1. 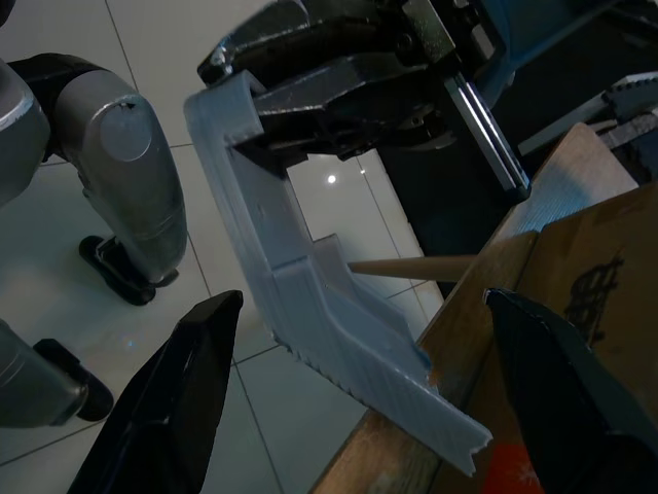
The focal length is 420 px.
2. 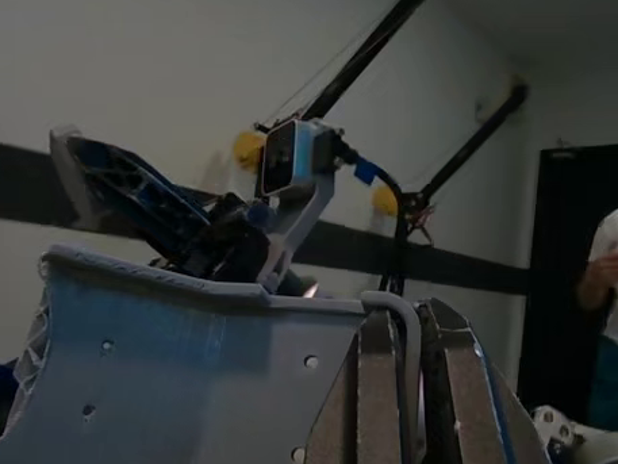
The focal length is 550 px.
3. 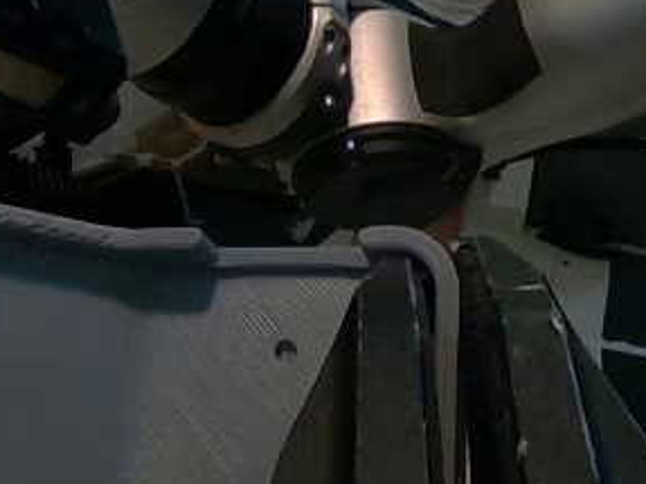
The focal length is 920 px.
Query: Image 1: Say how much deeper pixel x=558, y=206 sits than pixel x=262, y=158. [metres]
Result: Estimated 0.326 m.
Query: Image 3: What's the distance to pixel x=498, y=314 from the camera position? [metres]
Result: Around 0.087 m.
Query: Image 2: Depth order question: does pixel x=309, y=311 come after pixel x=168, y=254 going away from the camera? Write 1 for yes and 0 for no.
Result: 0
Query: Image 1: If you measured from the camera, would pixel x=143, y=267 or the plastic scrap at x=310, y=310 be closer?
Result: Closer: the plastic scrap at x=310, y=310
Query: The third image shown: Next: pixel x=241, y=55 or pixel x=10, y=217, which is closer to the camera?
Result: It looks like pixel x=10, y=217 is nearer.
